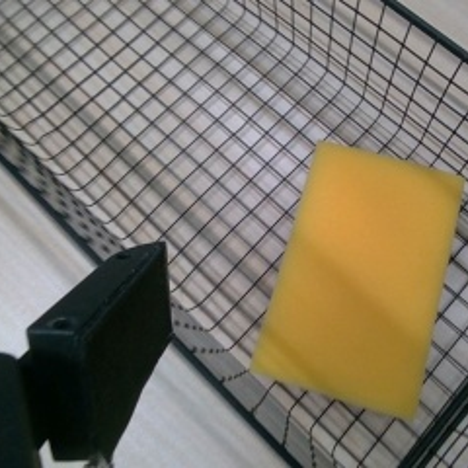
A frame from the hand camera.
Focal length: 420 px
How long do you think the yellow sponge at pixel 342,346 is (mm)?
Approx. 104 millimetres.
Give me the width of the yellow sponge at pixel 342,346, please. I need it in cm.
Approx. 6 centimetres.
